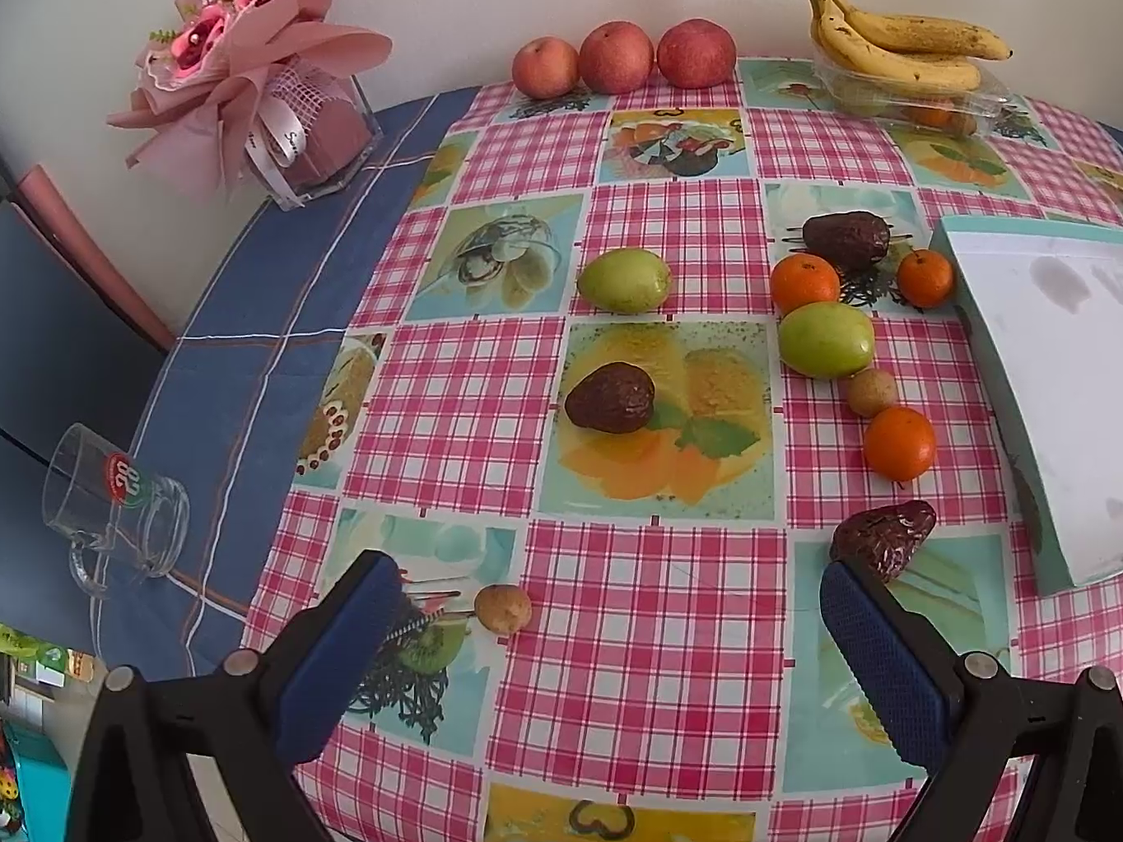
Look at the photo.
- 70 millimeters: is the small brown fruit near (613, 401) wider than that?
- no
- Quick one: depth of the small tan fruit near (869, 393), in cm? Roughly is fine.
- 22 centimeters
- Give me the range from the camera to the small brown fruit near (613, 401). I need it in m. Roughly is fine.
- 0.23 meters
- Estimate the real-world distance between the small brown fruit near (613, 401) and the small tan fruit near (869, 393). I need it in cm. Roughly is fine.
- 12 centimeters
